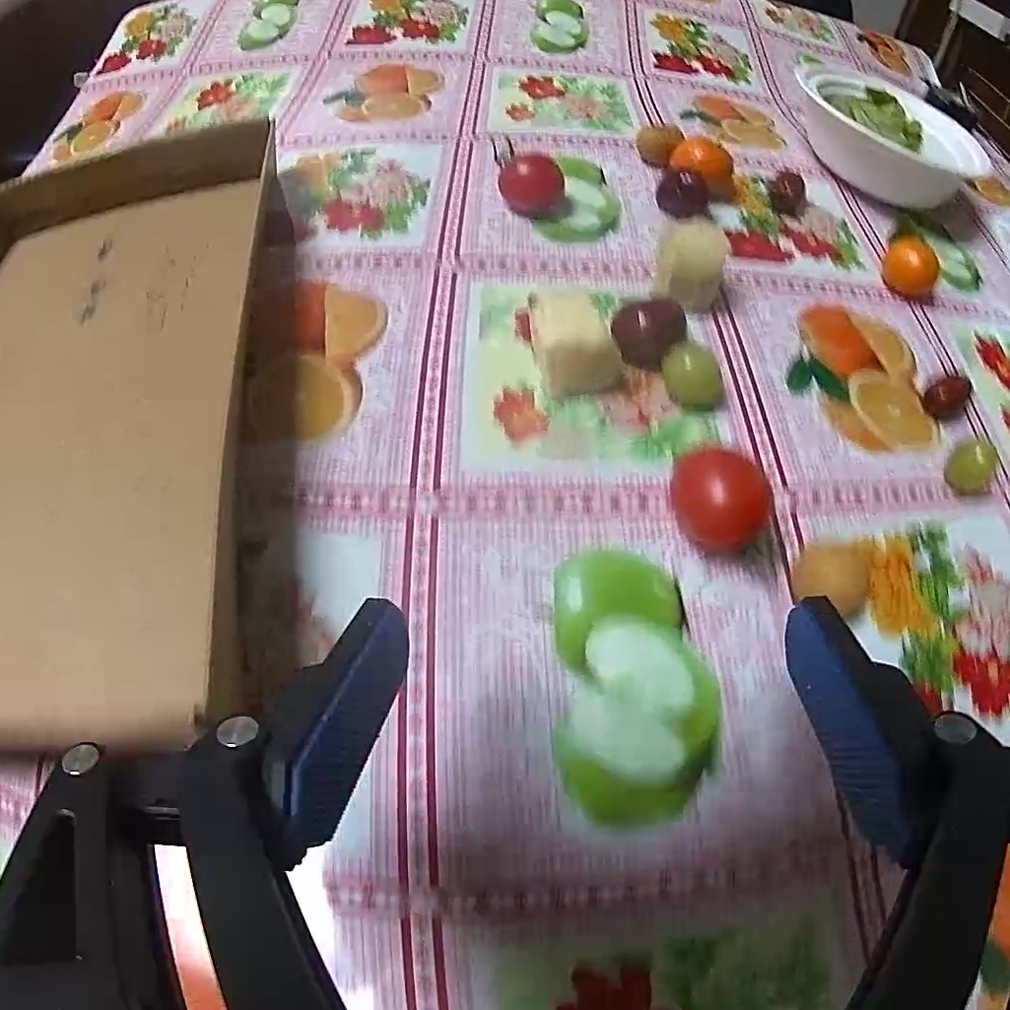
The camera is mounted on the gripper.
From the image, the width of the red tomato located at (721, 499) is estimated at 3 cm.
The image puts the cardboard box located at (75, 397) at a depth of 18 cm.
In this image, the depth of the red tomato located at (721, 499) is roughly 18 cm.
